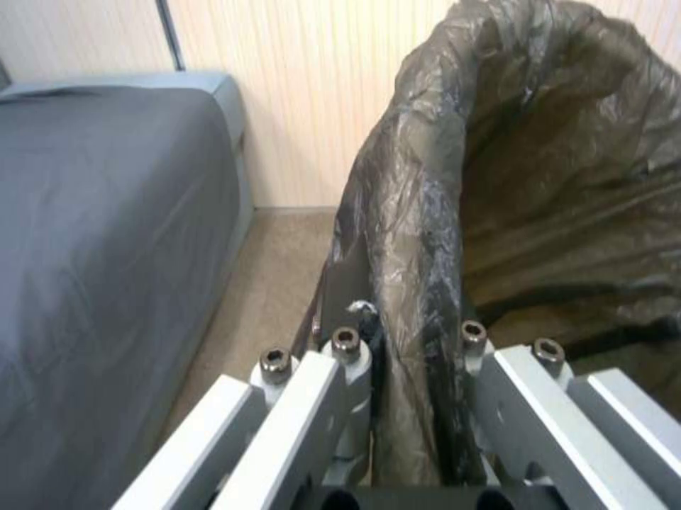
From this vantage point, how far off is point (496, 234)? [millimeters] Return JSON. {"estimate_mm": 228}
Can you tell if point (40, 46) is closer to the camera than point (198, 103)? Return JSON. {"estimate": false}
Depth comparison between point (236, 95) and point (402, 325): which is farther? Return JSON. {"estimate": "point (236, 95)"}
the depth at point (114, 449)? [millimeters] Return JSON. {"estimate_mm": 392}
